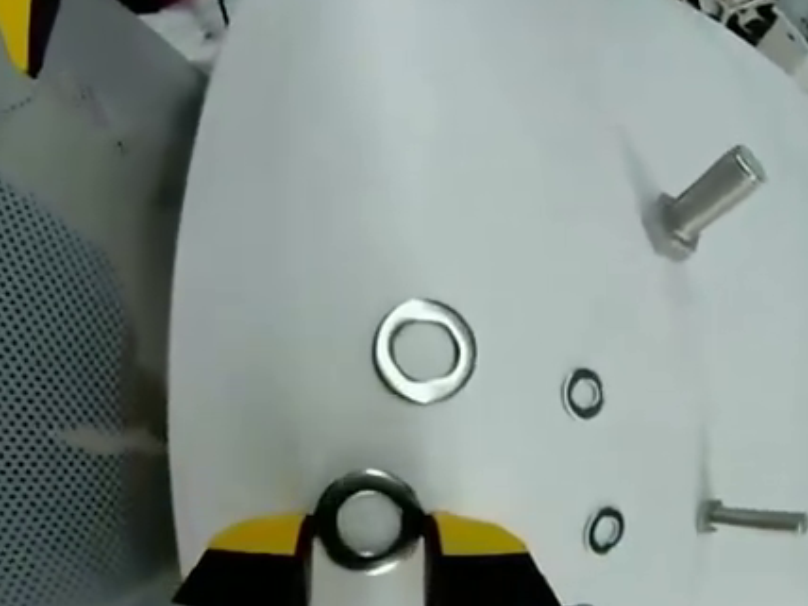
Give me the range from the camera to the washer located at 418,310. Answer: I'd estimate 139 mm.
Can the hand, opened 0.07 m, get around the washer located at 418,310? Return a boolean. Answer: True
